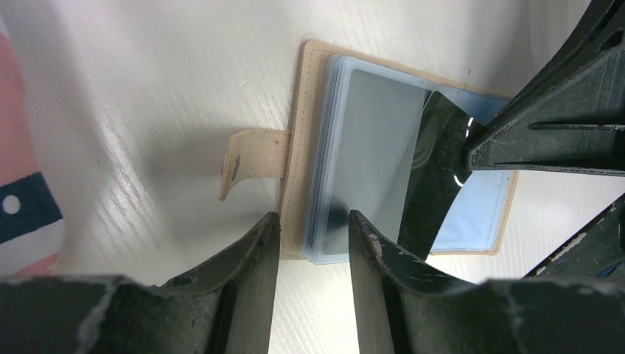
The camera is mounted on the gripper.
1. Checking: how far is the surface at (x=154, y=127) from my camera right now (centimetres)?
12.3
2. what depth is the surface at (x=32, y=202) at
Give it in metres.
0.075
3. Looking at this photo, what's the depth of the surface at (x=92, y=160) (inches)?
4.6
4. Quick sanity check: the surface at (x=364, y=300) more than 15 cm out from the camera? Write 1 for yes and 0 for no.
0
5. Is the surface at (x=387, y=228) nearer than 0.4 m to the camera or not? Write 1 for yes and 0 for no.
1
